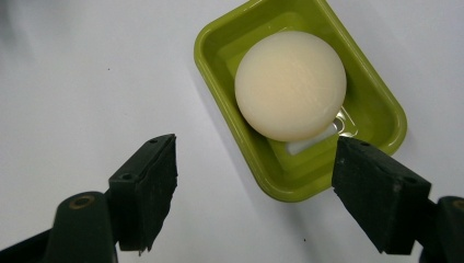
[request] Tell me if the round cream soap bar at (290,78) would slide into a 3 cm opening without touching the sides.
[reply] No.
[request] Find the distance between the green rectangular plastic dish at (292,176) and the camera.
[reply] Close to 15.7 cm.
